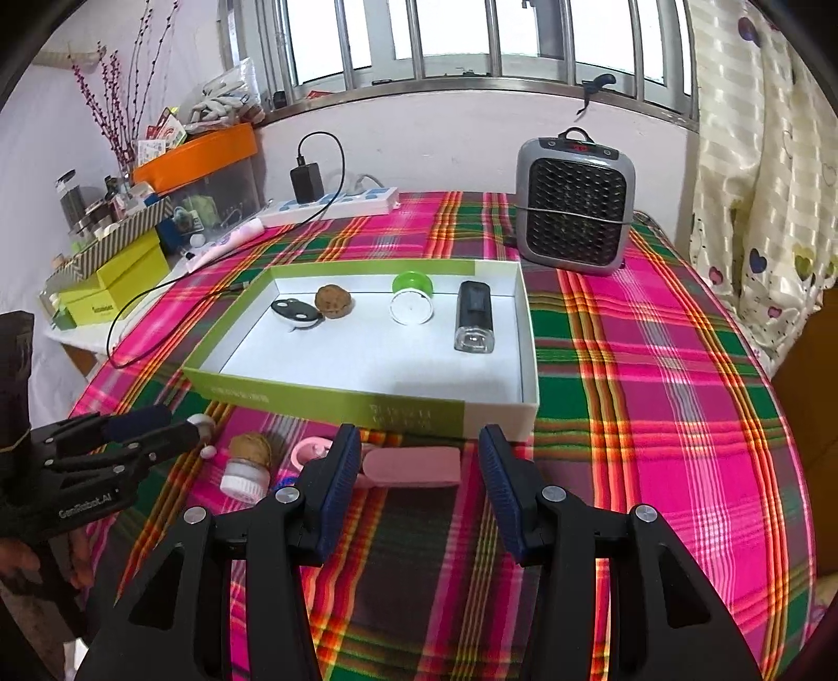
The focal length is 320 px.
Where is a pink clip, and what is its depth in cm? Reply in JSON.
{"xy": [411, 467], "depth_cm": 14.8}
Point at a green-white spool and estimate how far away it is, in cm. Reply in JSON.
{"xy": [412, 298], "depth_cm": 23.9}
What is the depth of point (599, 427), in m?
0.172
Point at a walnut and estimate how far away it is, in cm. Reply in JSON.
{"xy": [335, 300], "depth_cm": 25.8}
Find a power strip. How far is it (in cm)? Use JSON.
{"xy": [339, 206], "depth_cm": 46.1}
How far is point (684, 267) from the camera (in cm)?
30.5
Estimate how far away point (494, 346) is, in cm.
23.0
